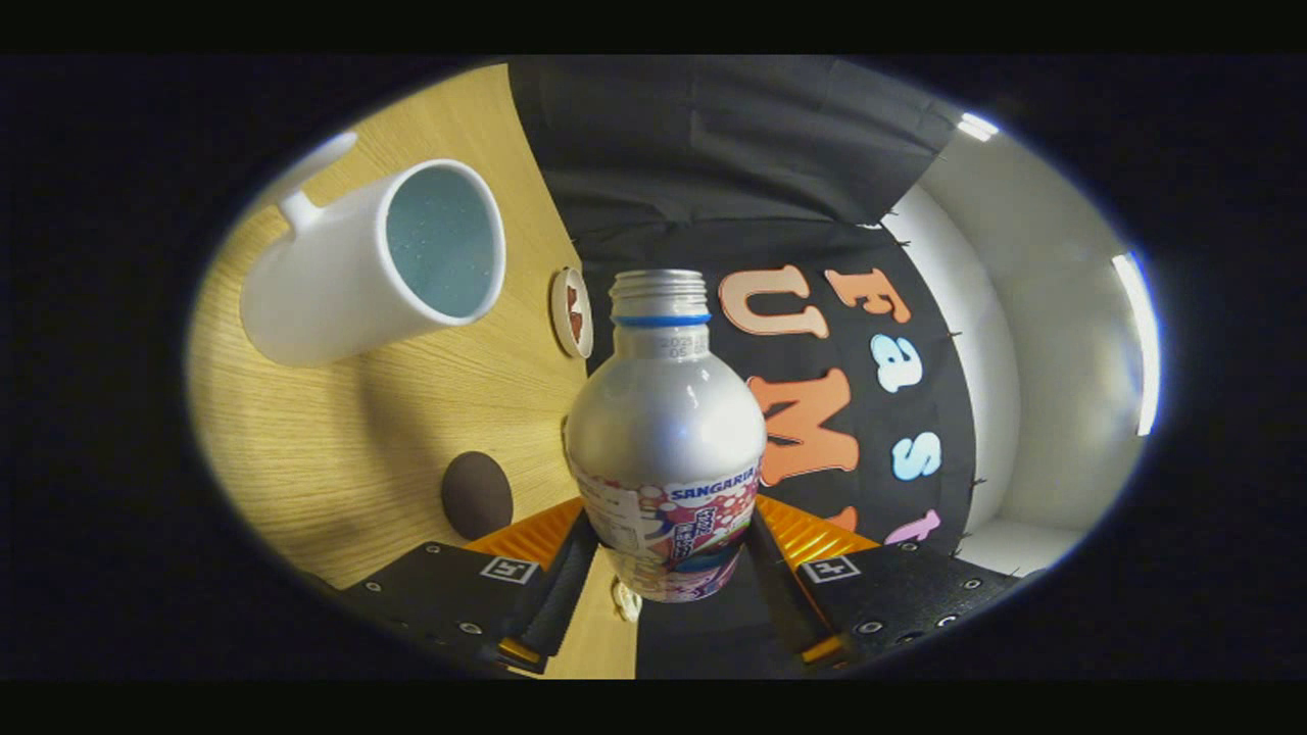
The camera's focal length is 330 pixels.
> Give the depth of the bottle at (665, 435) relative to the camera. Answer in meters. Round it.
0.09 meters
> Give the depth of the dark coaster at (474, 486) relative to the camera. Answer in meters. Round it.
0.24 meters
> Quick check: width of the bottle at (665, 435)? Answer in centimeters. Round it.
6 centimeters
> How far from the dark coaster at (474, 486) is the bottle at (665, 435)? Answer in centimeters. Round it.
24 centimeters
